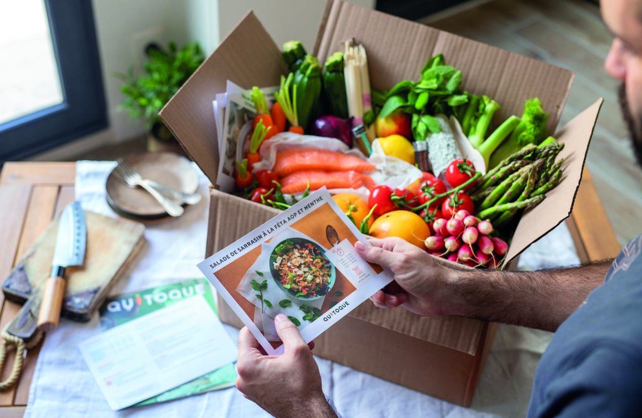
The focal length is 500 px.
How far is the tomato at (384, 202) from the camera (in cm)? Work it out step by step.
Opposite edges: (379, 185), (379, 216)
Actual size: about 6.6 cm
Apparent size = 216 - 185 = 31 px
Depth = focal length * actual size / apparent size = 500 * 6.6 / 31 = 106.5 cm
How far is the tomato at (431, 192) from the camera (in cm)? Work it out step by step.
Opposite edges: (418, 191), (446, 191)
Actual size: about 6.3 cm
Apparent size = 446 - 418 = 28 px
Depth = focal length * actual size / apparent size = 500 * 6.3 / 28 = 112.5 cm
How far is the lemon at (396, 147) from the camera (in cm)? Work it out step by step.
Opposite edges: (377, 139), (414, 153)
Actual size: about 9.7 cm
Apparent size = sqrt((414 - 377)^2 + (153 - 139)^2) = 40 px
Depth = focal length * actual size / apparent size = 500 * 9.7 / 40 = 121.2 cm
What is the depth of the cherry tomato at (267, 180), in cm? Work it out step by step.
Opposite edges: (255, 177), (278, 177)
Actual size: about 5.0 cm
Apparent size = 278 - 255 = 23 px
Depth = focal length * actual size / apparent size = 500 * 5.0 / 23 = 108.7 cm
